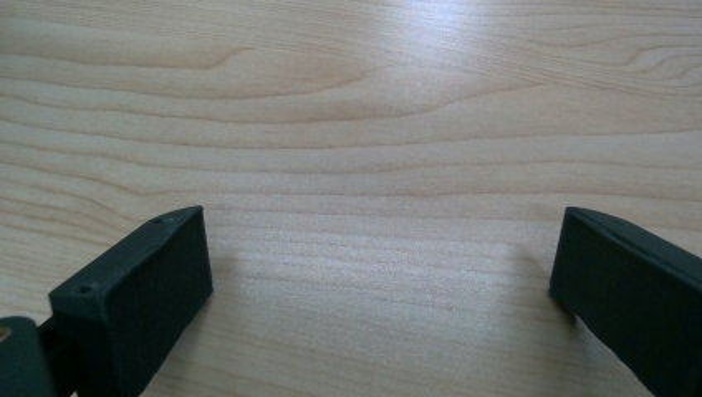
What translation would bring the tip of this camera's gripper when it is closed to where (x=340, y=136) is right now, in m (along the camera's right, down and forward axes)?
(-0.012, -0.027, 0.006)

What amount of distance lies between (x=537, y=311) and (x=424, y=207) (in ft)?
0.132

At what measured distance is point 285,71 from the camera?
13.2 cm

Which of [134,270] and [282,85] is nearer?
[134,270]

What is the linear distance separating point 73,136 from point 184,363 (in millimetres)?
86

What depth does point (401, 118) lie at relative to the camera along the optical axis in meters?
0.122

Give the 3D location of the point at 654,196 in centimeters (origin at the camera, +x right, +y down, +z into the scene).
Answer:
(9.3, -0.1, 10.9)

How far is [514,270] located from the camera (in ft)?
0.323

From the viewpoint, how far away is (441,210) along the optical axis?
10.6cm

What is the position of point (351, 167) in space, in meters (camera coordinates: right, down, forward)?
(0.001, -0.009, 0.113)

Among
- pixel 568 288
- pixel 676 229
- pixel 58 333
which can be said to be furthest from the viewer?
pixel 676 229

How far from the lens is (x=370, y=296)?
0.095 metres

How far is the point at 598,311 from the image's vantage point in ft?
0.235

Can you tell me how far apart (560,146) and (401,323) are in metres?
0.078

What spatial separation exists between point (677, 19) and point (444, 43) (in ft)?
0.318

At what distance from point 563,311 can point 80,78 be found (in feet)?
0.574

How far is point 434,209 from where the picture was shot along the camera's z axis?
4.20 inches

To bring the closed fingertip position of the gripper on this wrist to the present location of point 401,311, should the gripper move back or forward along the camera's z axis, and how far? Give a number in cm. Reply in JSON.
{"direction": "back", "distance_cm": 1.9}

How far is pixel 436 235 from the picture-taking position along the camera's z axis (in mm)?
103

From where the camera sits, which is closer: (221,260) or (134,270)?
(134,270)

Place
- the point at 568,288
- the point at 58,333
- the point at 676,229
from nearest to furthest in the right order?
the point at 58,333 → the point at 568,288 → the point at 676,229

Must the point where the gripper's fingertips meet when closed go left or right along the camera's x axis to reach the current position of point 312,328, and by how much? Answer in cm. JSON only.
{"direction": "left", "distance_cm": 1.8}

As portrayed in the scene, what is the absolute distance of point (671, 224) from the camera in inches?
4.12

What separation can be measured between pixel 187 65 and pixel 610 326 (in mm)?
148

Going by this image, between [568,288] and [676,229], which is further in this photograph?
[676,229]

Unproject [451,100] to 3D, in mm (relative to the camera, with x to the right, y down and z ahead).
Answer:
(35, -34, 126)

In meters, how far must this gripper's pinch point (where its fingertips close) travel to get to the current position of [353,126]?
0.032
